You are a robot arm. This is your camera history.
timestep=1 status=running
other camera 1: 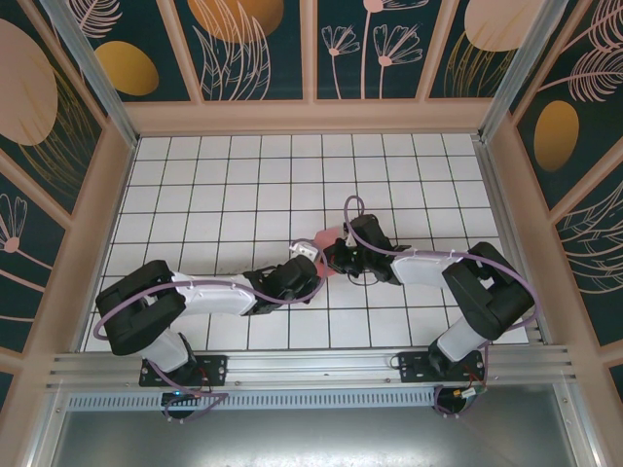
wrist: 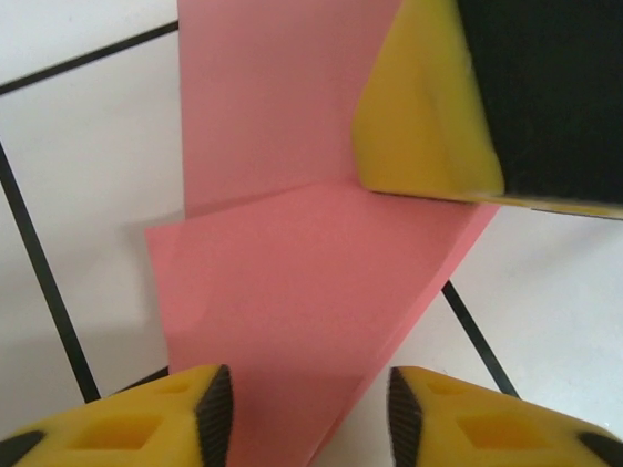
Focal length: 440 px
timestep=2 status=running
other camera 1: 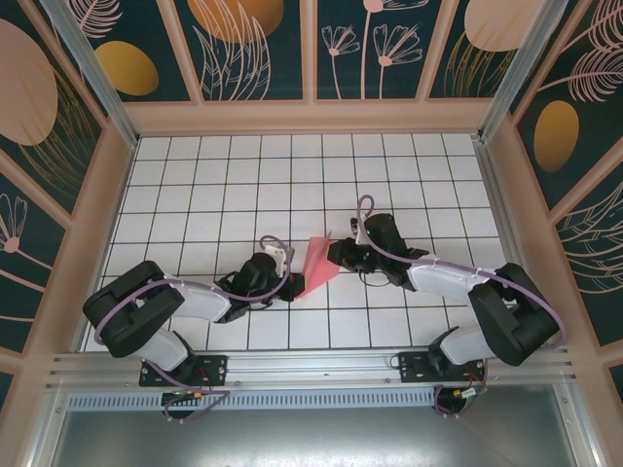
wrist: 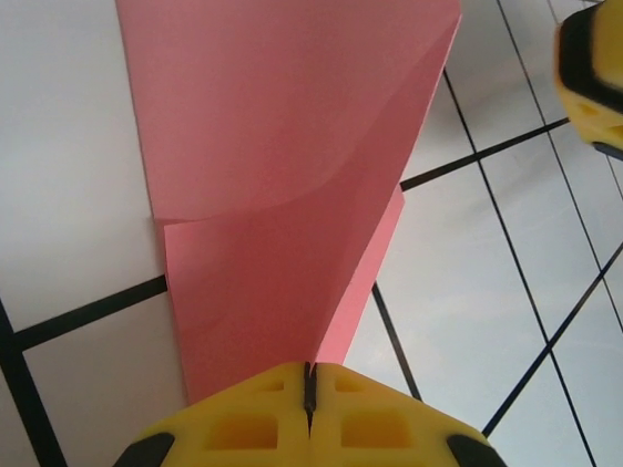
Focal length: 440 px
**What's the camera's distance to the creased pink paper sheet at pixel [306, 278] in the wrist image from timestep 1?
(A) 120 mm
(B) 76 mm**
(A) 120 mm

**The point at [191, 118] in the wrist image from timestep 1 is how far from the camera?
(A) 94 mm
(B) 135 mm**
(B) 135 mm

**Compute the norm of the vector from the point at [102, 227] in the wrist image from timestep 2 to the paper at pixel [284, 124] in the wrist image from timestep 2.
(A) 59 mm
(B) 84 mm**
(A) 59 mm

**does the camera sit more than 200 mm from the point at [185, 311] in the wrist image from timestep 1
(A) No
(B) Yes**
(A) No

